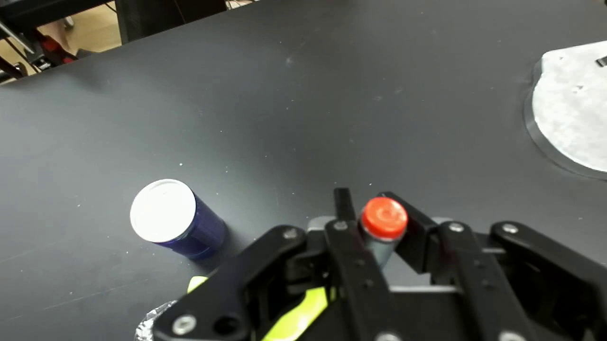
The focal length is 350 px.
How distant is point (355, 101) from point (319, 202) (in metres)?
0.14

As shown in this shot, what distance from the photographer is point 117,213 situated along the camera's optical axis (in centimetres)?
38.2

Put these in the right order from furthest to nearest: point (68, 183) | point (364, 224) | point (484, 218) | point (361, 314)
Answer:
point (68, 183) → point (484, 218) → point (364, 224) → point (361, 314)

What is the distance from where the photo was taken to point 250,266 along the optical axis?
10.3 cm

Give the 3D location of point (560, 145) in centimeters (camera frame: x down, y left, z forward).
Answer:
(-2.9, -27.8, 37.9)

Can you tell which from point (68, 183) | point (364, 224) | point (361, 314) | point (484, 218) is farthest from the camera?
point (68, 183)

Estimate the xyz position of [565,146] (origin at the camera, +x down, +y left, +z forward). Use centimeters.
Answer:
(-2.8, -28.2, 37.9)

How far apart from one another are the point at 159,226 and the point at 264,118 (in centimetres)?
19.7

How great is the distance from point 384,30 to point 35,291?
505mm

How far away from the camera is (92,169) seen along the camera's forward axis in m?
0.40

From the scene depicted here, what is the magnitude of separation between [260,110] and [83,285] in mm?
266

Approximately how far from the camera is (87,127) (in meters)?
0.42

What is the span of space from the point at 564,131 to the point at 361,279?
404 mm

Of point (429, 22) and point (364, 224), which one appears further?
point (429, 22)

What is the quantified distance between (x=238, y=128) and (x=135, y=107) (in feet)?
0.45

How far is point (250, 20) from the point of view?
0.48 metres

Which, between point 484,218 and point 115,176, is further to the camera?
point 115,176

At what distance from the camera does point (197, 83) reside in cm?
44.5

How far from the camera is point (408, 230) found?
135 millimetres

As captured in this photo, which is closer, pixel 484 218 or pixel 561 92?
pixel 484 218

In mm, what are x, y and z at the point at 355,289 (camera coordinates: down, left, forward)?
(30, -13, 88)

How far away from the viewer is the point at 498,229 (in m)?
0.12

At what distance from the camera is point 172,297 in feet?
1.14
